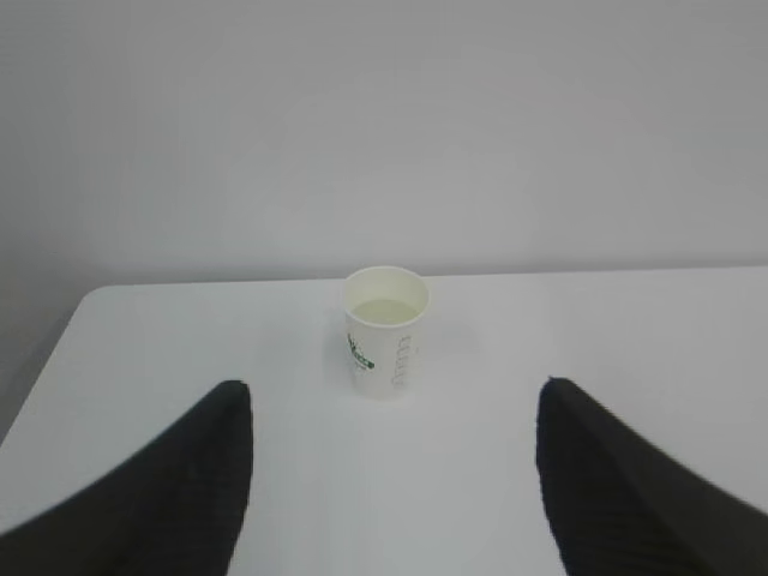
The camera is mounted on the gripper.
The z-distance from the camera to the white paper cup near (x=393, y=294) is 582 mm.
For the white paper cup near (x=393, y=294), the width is 63 mm.
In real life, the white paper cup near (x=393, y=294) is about 128 mm long.
